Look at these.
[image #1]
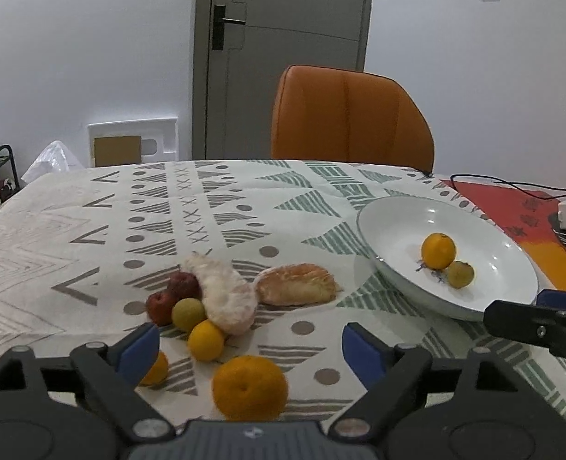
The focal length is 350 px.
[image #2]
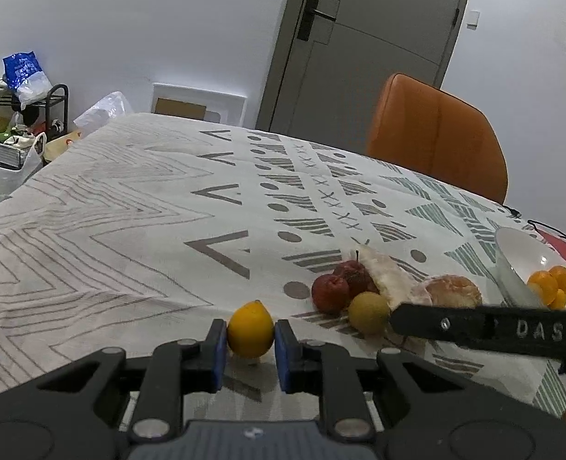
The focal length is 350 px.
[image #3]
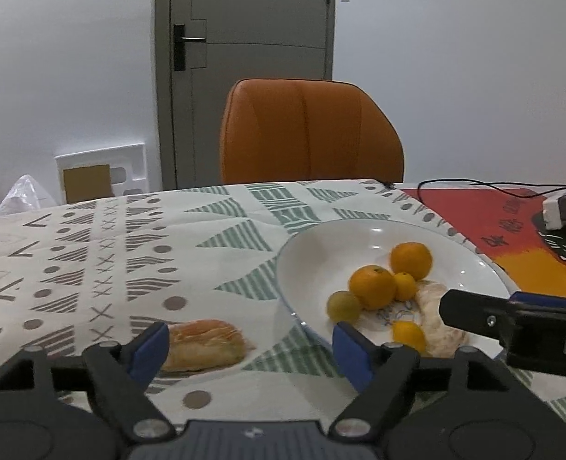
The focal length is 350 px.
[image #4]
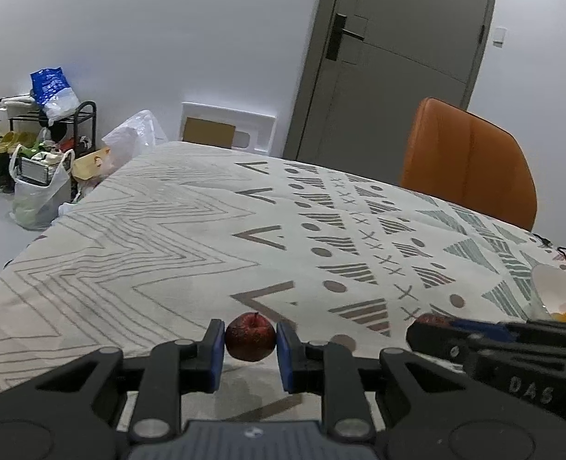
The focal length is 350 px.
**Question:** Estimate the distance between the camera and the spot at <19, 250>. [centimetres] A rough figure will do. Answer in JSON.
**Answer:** {"answer_cm": 116}

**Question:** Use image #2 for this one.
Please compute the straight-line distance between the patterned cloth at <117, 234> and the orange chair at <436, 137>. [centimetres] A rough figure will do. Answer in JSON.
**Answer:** {"answer_cm": 82}

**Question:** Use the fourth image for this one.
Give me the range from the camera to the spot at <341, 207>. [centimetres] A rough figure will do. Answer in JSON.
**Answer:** {"answer_cm": 39}

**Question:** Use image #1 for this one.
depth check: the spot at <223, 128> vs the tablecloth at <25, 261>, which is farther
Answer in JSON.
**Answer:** {"answer": "spot at <223, 128>"}

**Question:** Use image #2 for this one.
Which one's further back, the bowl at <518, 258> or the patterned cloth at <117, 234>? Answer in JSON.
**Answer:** {"answer": "bowl"}

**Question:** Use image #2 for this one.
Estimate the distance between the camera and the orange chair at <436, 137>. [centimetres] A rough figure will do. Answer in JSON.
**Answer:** {"answer_cm": 80}

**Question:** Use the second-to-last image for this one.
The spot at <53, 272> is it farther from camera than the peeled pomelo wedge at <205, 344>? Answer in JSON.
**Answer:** {"answer": true}

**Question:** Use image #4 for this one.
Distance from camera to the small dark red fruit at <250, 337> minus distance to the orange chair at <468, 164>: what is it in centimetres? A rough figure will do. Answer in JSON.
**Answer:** {"answer_cm": -64}

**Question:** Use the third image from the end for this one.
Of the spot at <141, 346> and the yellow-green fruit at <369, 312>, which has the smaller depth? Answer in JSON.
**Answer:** {"answer": "spot at <141, 346>"}

